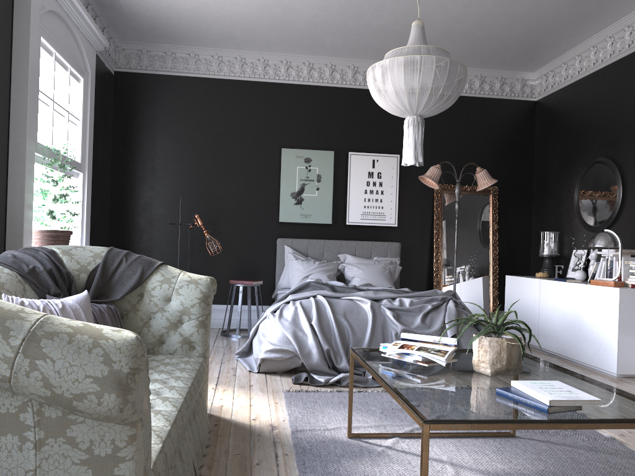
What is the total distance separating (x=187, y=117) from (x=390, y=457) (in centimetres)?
594

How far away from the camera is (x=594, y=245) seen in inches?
225

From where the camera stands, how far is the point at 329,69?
310 inches

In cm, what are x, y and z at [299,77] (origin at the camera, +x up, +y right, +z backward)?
(246, -26, -785)

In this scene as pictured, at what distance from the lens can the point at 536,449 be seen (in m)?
3.32

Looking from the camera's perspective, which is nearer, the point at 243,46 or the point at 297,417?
the point at 297,417

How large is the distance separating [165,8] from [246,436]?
5169mm

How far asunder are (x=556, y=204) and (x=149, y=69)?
236 inches

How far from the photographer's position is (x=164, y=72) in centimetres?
764

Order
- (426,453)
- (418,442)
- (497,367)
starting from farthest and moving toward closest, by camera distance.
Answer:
(418,442) → (497,367) → (426,453)

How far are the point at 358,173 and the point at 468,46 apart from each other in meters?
2.22

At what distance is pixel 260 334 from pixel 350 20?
3886 mm

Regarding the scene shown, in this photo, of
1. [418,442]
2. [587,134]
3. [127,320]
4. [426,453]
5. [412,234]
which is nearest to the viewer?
[426,453]

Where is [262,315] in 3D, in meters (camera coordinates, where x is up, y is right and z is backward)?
(-0.71, -0.58, -5.83)

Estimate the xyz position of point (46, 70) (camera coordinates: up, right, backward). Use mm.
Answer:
(1597, -2418, -4912)

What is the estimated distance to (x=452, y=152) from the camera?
322 inches

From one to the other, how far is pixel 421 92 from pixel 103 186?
481 cm

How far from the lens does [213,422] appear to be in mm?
3629

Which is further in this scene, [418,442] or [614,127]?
[614,127]

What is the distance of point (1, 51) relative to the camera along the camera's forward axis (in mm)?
4206

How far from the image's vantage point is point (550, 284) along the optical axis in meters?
6.59

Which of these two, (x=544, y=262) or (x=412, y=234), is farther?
(x=412, y=234)

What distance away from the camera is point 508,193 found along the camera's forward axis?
8.30 m
